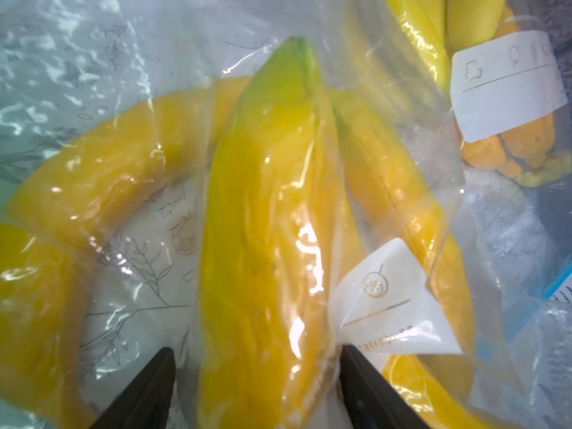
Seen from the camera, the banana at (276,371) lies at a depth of 65 mm.
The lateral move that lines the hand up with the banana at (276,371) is 6 mm to the right.
